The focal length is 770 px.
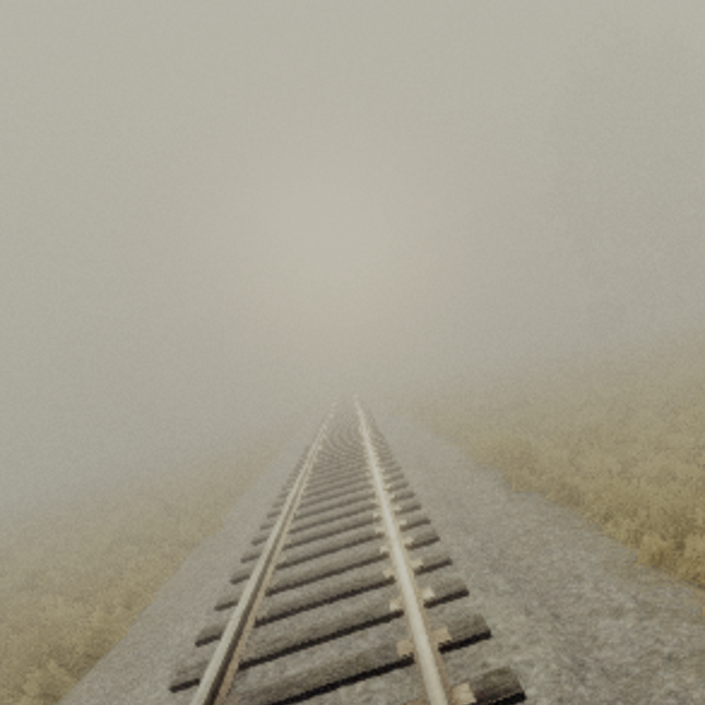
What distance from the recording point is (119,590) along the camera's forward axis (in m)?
11.7

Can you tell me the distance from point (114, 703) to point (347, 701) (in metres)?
2.93

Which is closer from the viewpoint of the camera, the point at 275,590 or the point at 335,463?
the point at 275,590

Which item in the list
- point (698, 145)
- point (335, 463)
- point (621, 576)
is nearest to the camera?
point (621, 576)

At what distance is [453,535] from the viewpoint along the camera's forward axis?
8.50 m

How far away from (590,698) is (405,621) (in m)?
2.39

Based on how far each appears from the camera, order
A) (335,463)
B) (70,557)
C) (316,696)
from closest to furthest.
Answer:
(316,696) < (70,557) < (335,463)

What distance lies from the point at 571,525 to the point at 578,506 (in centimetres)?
204

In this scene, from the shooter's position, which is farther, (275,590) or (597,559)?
(275,590)

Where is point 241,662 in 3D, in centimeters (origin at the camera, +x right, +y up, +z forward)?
(-88, -254, 624)

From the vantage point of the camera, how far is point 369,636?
6.04 m

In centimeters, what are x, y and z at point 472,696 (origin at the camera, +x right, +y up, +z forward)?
(69, -202, 422)

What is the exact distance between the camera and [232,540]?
44.5ft

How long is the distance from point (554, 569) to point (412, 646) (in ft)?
6.41

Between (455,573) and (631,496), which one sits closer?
(455,573)

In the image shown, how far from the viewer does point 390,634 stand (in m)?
5.95

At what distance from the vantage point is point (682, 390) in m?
15.0

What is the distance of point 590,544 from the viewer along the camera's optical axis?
23.6 ft

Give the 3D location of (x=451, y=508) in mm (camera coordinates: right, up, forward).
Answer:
(1333, -2125, 10162)
